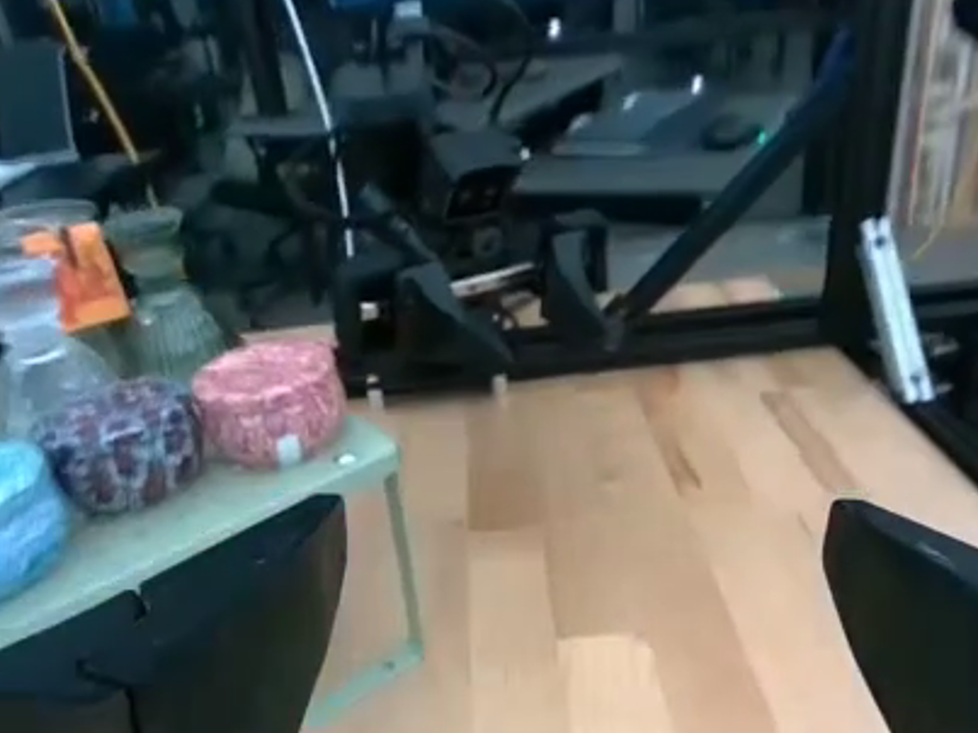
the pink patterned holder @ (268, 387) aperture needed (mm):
59
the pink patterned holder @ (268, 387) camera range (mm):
329
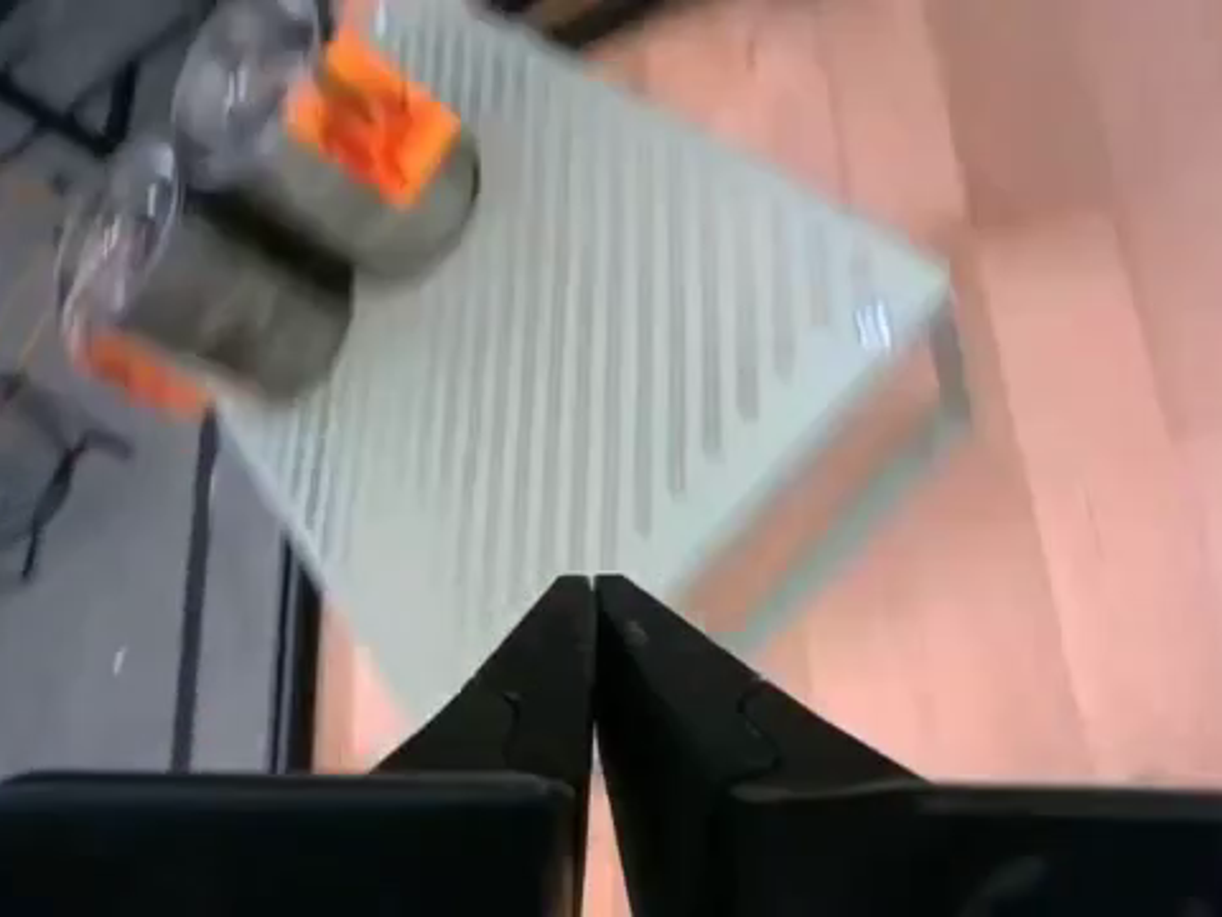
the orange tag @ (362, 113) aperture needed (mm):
48
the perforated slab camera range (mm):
278
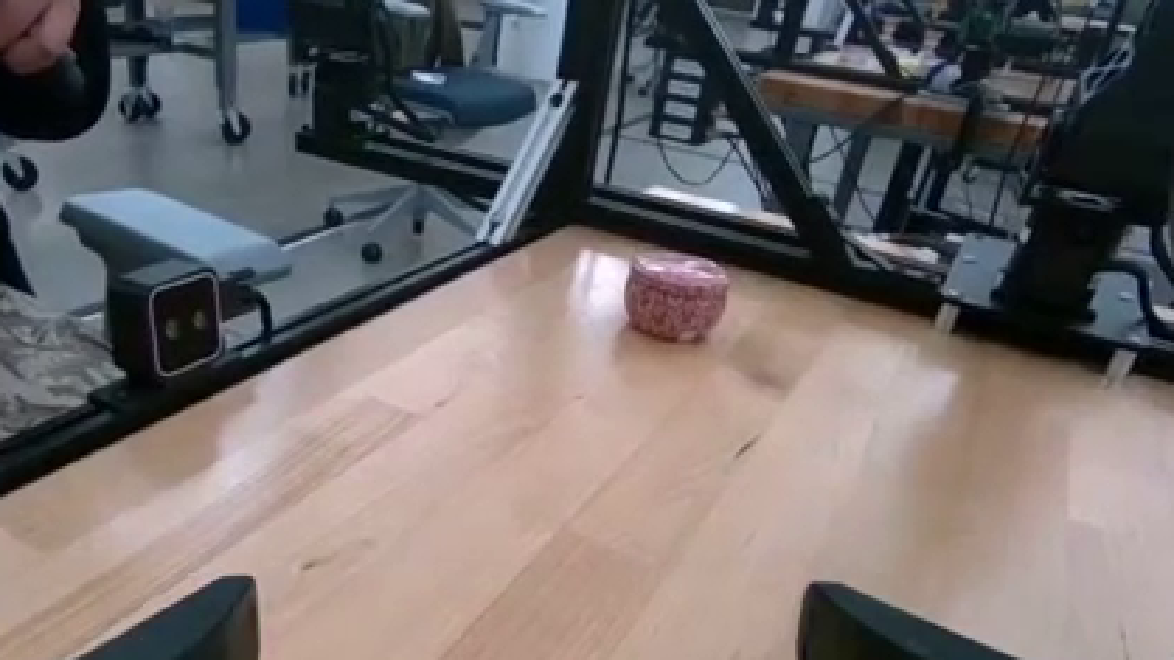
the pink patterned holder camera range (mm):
542
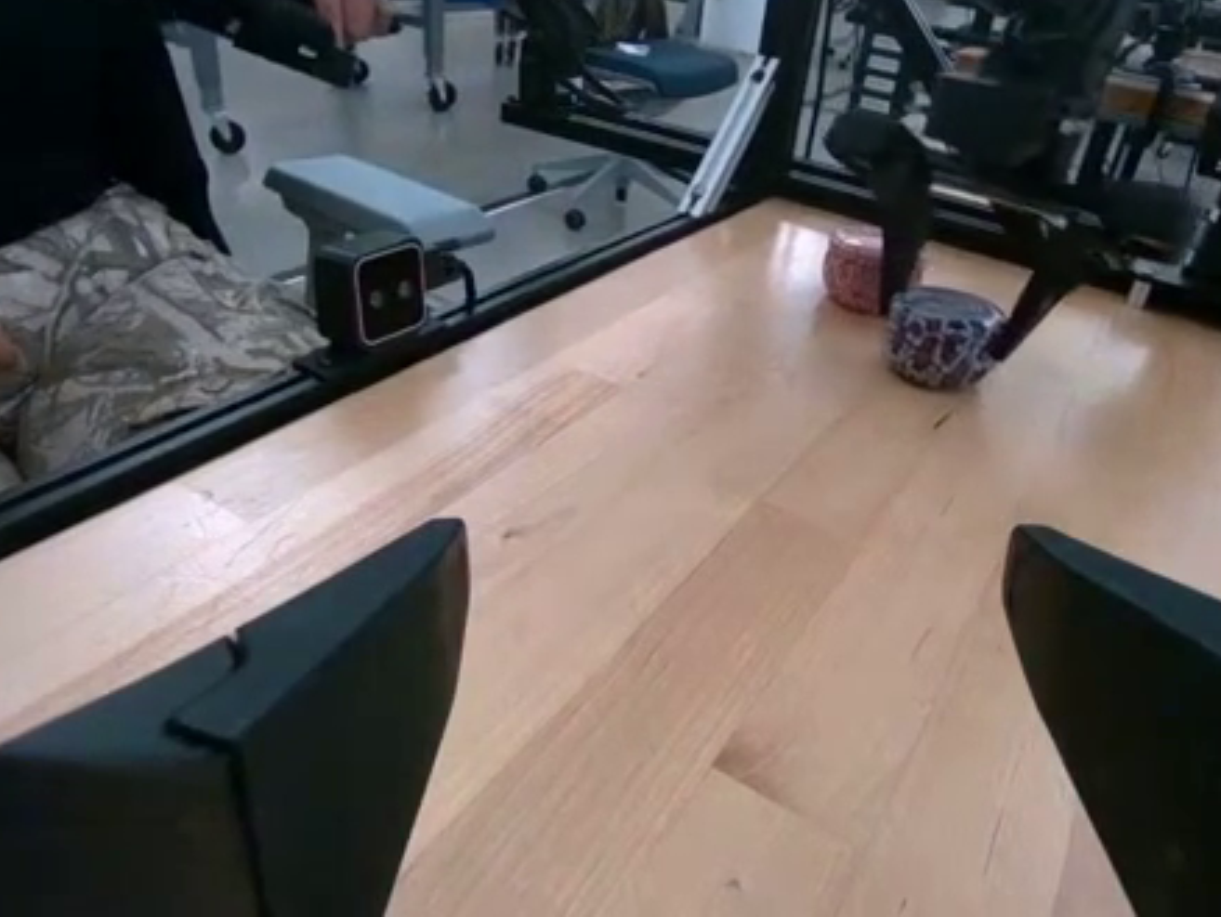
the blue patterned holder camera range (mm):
471
